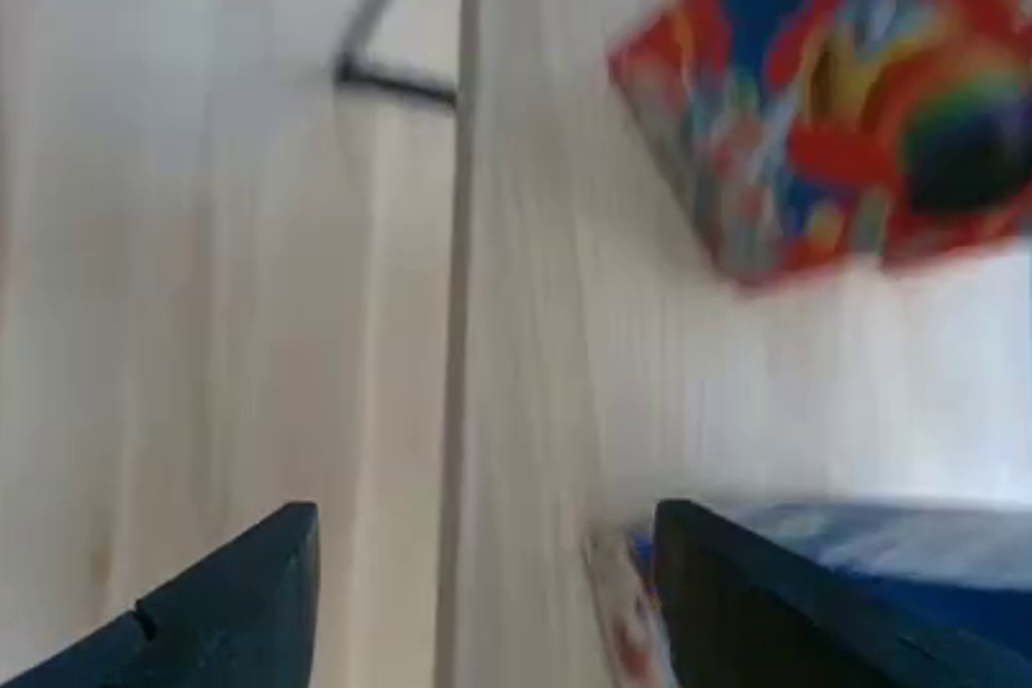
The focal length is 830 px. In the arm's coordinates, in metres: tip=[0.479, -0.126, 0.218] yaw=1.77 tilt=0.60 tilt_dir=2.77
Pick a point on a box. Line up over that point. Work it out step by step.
Box: at (920, 93)
Where the gripper would land: (243, 510)
Offset right in the image ≈ 0.091 m
Offset up in the image ≈ 0.081 m
Image right, in the arm's axes = (cos(yaw), sin(yaw)) = (cos(1.77), sin(1.77)) = (-0.198, 0.980)
Image up, in the arm's axes = (-sin(yaw), cos(yaw)) = (-0.980, -0.198)
Move = offset right × image right + offset up × image up = 0.091 × (-0.198, 0.980) + 0.081 × (-0.980, -0.198) = (-0.097, 0.073) m
New position = tip + move = (0.479, -0.126) + (-0.097, 0.073) = (0.382, -0.053) m
Length of the move = √((-0.097)² + 0.073²) = 0.121 m
Lined up before the move (within 0.02 m)? 0.121 ≥ 0.02, so no
